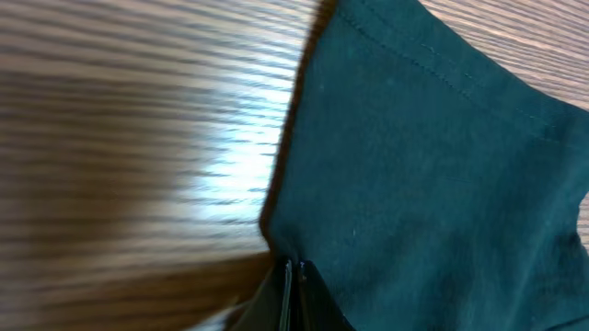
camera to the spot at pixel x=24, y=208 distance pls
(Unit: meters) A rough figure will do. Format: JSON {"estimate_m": 0.07}
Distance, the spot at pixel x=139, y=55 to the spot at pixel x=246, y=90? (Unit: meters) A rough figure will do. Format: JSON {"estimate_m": 0.03}
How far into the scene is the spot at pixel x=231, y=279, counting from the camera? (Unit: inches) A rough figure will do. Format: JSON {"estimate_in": 4}
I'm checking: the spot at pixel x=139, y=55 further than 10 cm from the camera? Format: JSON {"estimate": false}
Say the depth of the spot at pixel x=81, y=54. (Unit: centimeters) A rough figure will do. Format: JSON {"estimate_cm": 8}
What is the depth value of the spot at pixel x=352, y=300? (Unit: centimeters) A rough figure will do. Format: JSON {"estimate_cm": 11}
